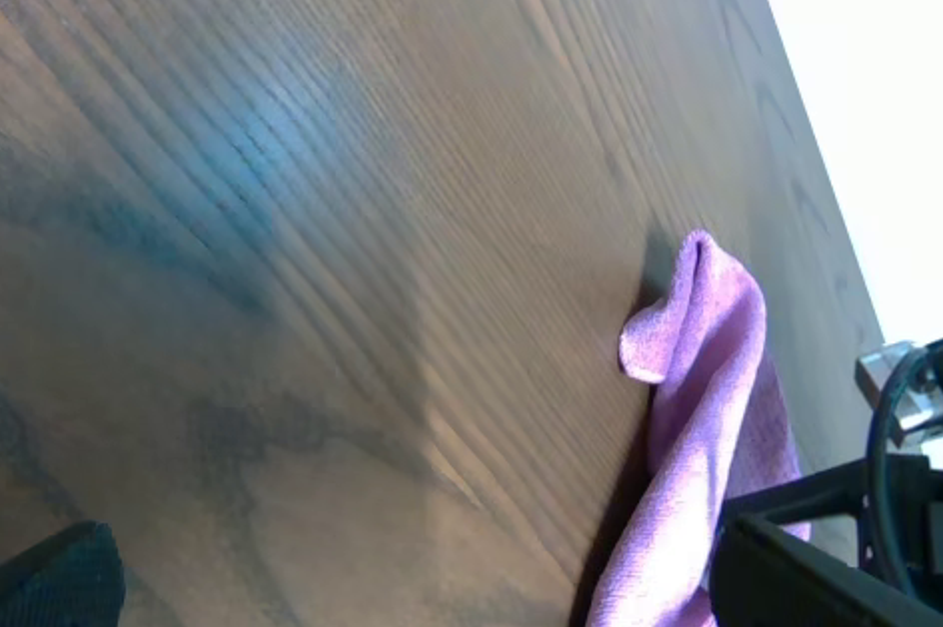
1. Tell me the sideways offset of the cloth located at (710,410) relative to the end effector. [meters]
right by 0.138 meters
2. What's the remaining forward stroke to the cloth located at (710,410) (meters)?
0.173 meters
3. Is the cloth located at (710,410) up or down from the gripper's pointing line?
down
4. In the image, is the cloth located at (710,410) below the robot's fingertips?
no
